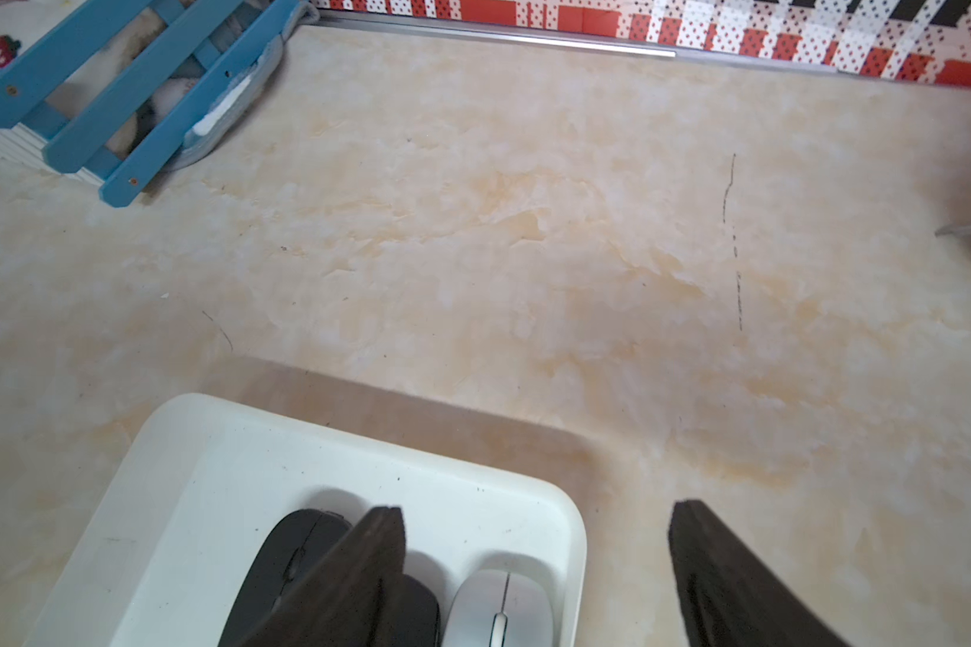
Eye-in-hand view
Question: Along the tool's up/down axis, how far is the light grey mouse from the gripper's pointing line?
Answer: Just 133 mm down.

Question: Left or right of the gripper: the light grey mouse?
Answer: The answer is left.

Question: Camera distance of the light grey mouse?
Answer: About 199 mm.

